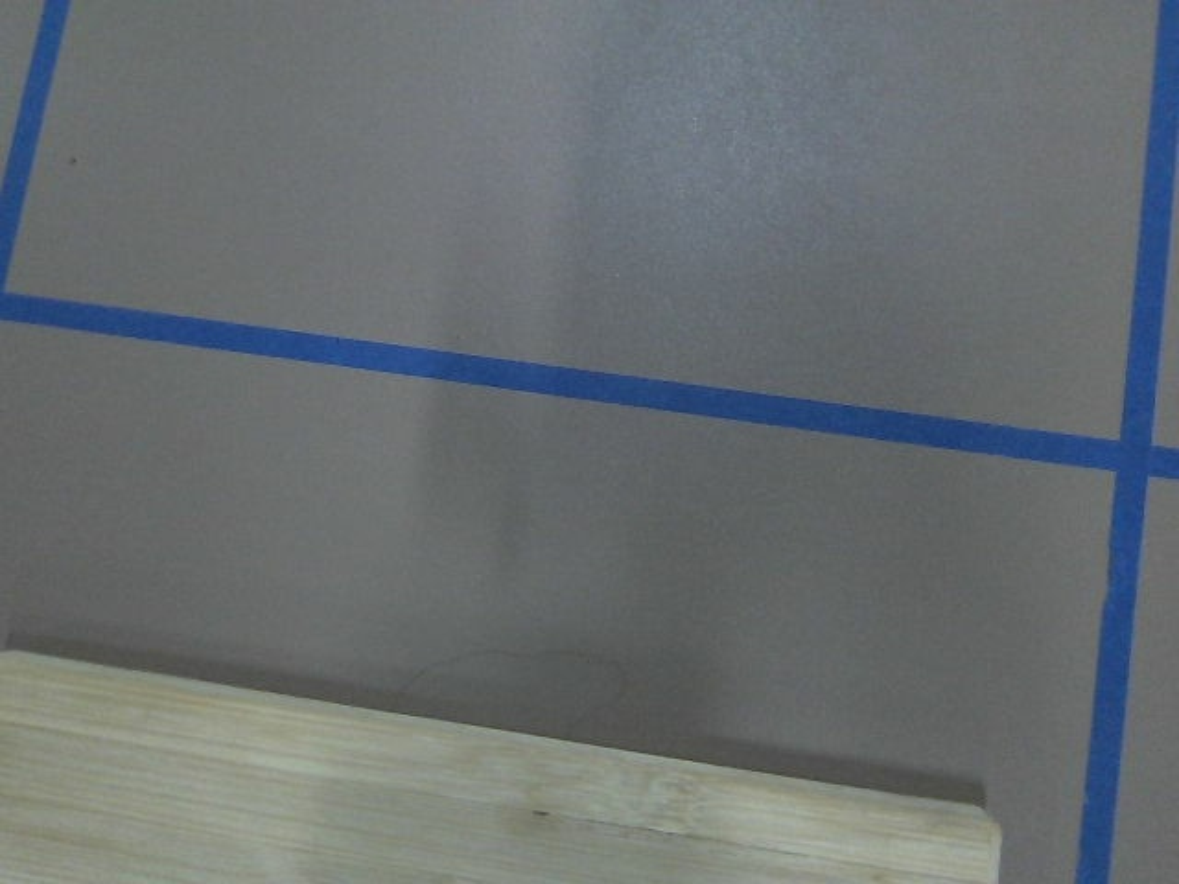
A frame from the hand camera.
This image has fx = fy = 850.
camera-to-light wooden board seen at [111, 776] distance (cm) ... 27
